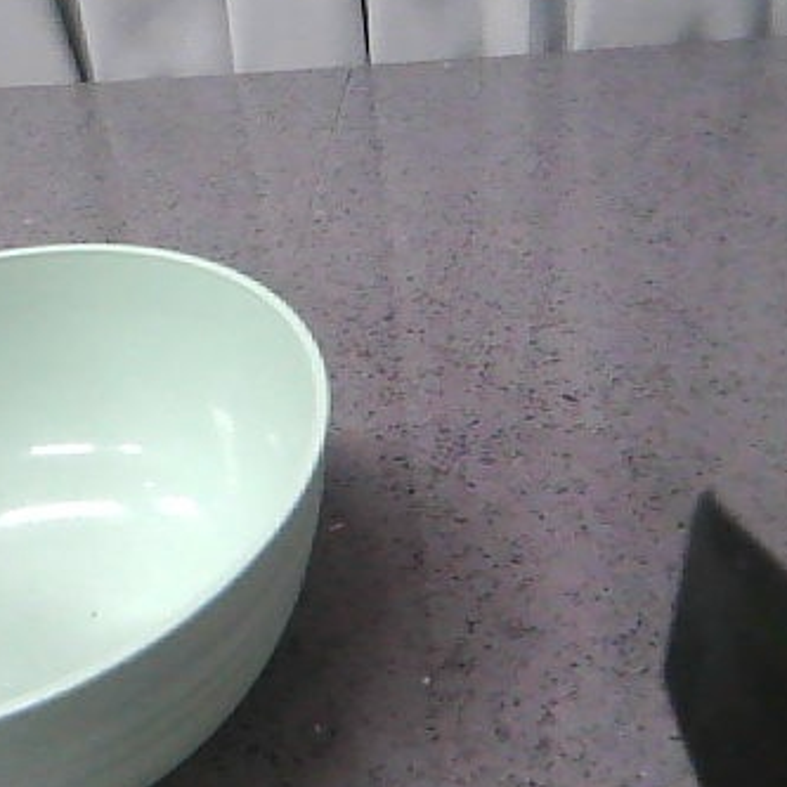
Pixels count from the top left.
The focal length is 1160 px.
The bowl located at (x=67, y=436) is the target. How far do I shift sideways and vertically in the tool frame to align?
left: 3.0 inches, then down: 4.4 inches
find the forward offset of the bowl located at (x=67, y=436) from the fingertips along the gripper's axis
~10.6 inches
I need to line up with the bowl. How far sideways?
left: 3.0 inches
